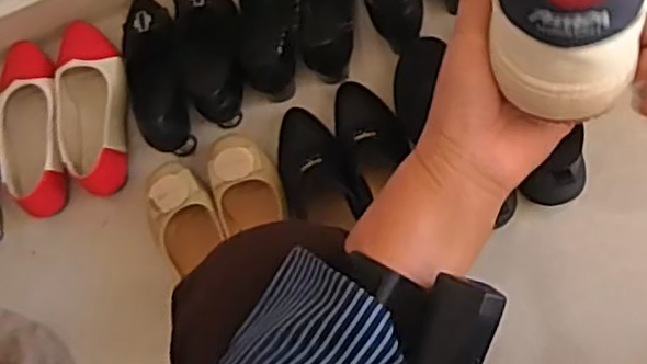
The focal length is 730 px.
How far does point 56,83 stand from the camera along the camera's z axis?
3.350 ft

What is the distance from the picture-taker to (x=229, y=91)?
3.031ft

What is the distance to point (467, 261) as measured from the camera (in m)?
0.396

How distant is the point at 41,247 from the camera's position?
102.8cm

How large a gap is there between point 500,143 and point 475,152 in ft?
0.051

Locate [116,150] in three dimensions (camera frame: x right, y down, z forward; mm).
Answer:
(-261, -46, 999)

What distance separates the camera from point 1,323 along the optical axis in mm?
1007

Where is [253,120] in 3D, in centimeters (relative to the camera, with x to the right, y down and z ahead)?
(-8.7, -8.6, 98.5)

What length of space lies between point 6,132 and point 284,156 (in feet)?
1.196

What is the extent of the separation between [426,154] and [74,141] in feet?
2.331

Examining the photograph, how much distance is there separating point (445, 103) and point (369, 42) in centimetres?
66.2

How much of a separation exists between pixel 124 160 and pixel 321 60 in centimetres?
28.8

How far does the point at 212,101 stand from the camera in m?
0.913

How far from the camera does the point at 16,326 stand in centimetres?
99.6

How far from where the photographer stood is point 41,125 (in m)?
1.014

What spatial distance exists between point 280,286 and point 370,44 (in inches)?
26.55

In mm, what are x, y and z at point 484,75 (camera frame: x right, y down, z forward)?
(87, -58, 381)

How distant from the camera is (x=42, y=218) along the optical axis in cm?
100.4
